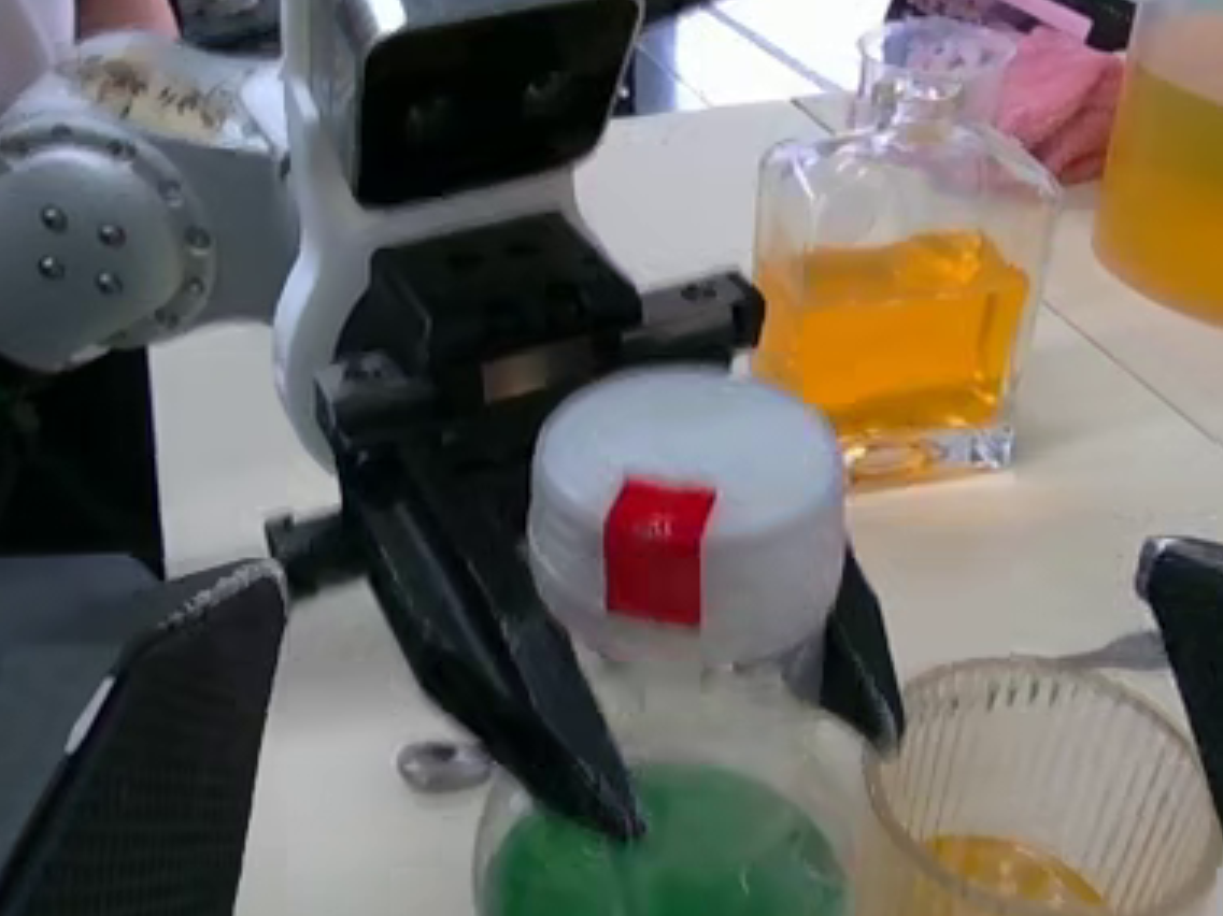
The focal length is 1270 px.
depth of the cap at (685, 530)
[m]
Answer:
Roughly 0.132 m
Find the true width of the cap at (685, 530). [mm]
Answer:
Roughly 35 mm
